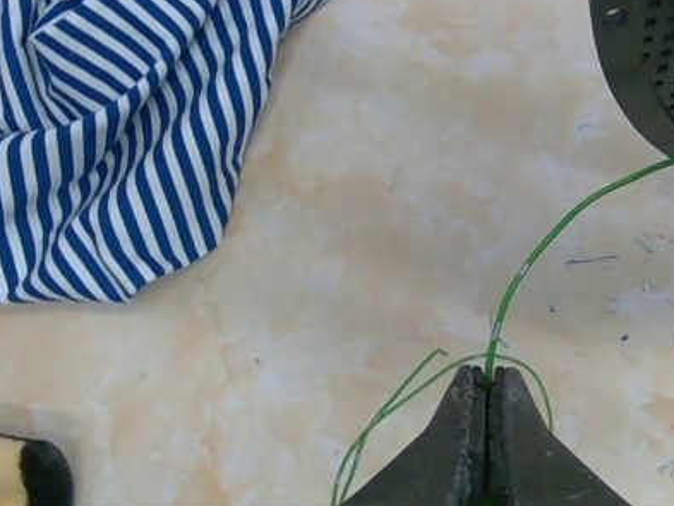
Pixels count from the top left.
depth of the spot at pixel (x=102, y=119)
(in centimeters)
Estimated at 33.3 cm.
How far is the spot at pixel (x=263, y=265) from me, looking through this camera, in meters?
Looks like 0.357 m.
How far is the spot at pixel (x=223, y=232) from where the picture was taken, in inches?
Roughly 14.2 in.
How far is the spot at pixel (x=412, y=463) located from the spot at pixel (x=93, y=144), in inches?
They're about 11.0 in apart.
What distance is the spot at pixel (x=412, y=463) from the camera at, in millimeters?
About 94 mm.
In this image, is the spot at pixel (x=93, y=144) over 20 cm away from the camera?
Yes.
